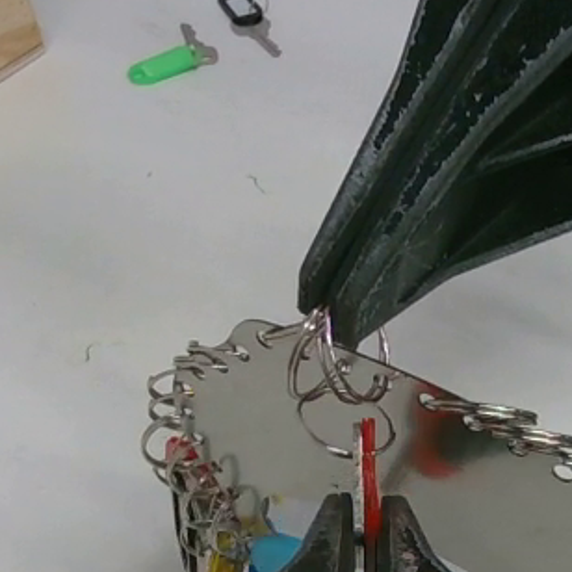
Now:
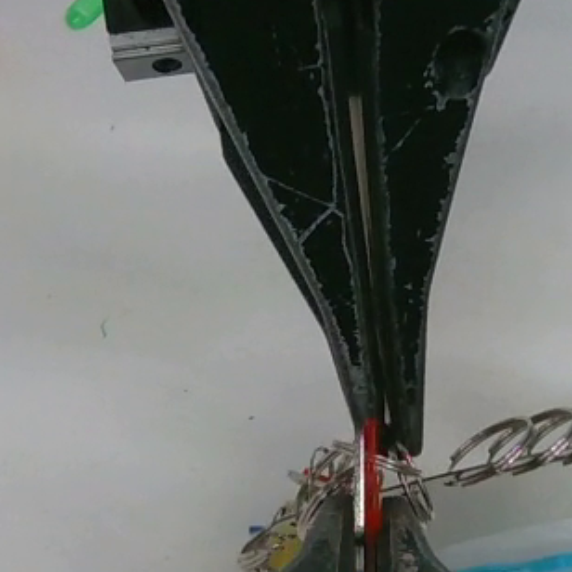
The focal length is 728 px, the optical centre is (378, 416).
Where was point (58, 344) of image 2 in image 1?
[31, 355]
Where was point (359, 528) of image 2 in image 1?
on the gripper
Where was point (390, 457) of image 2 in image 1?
moved
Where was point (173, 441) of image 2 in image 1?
[138, 485]
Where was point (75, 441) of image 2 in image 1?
[22, 458]
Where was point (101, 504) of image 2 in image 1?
[34, 533]
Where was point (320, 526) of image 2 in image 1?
on the gripper
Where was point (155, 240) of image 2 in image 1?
[168, 285]
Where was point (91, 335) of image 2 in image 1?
[73, 356]
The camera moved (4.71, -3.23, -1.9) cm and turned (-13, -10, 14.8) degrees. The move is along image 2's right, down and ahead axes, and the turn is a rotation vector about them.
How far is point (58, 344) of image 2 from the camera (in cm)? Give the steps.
In image 1: (31, 355)
Lens distortion: small
With the camera's turn undone = (31, 355) rotated by (13, 10, -14.8) degrees = (143, 267)
Shift in x = 143 - 58 = 85 px
Pixels from centre = 143 - 378 = -235 px
Depth = (focal length * move right - pixels from centre * move ahead) / shift = (728 * 4.71 - (-235) * (-1.9)) / 85 = (3428.88 - 446.5) / 85 = 2982.38 / 85 = 35.1 cm
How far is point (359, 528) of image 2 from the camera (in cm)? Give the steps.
In image 1: it moves with the camera, so can't triangulate
Depth by eye ≈ 12.2 cm
